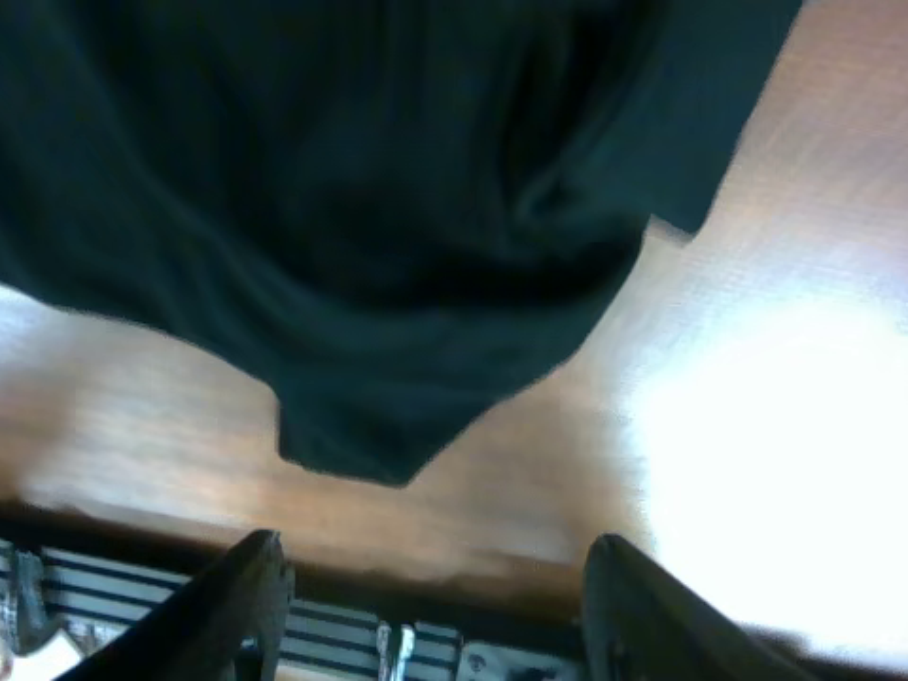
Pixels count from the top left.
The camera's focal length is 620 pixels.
1. Homework: in the wrist camera image, how far above or below the gripper axis is the T-shirt at 345,186 (cm)? Round it. Say it as you would aloud.
Two centimetres up
2. Along the gripper's forward direction, how far do the fingertips have left to the T-shirt at 345,186 (cm)? Round it. Say it as you would aloud.
Eighteen centimetres
3. How should I move, left or right, to get my gripper in line with the T-shirt at 345,186?
Left
